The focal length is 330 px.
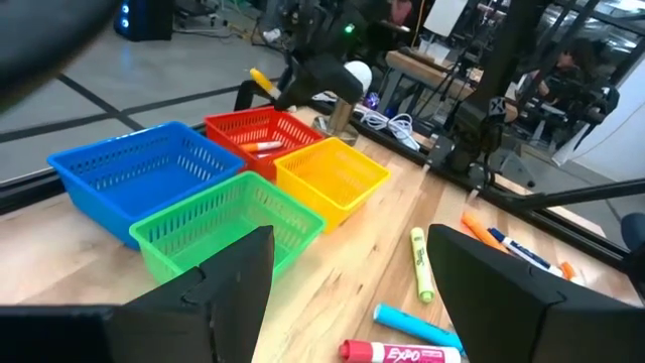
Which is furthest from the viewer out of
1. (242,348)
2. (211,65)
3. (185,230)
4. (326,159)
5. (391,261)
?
(211,65)

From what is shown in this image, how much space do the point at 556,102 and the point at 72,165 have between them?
8.335 feet

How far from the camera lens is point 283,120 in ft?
1.805

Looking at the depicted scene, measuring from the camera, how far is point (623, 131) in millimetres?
3309

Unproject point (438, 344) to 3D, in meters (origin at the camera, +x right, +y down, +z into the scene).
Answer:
(0.115, 0.161, 0.327)

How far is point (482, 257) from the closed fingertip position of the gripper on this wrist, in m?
0.042

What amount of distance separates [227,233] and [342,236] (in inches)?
5.81

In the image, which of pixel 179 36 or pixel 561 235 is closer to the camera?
pixel 561 235

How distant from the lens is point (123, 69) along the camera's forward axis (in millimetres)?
2582

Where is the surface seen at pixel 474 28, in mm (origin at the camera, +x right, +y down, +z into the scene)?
(890, -928, 1925)

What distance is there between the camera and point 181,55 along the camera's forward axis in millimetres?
3214

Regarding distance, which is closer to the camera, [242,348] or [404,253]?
[242,348]

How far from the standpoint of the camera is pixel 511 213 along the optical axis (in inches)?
25.57

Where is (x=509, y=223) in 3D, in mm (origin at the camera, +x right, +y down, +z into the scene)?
(348, 73, 610)

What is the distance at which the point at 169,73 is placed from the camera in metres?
2.798

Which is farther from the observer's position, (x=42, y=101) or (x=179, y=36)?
(x=179, y=36)

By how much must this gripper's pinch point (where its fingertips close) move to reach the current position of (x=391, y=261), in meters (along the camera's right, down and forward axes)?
(0.076, 0.080, 0.310)

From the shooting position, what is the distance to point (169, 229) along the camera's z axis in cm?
29.8

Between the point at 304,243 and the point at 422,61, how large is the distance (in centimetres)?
196.2

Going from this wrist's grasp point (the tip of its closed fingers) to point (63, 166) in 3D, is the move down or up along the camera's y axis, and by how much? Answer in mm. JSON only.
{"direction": "up", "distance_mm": 36}

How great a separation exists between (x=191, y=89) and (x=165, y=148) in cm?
255.5

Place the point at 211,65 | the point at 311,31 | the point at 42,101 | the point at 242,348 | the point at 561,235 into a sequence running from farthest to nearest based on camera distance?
the point at 211,65 → the point at 42,101 → the point at 561,235 → the point at 311,31 → the point at 242,348

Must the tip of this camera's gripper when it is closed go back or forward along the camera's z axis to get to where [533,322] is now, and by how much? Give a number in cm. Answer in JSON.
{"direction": "back", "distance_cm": 4.8}

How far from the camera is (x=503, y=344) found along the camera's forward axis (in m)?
0.070

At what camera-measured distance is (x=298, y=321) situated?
1.008 feet

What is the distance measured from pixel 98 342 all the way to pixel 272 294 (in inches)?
11.83

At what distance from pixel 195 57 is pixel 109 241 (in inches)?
135.12
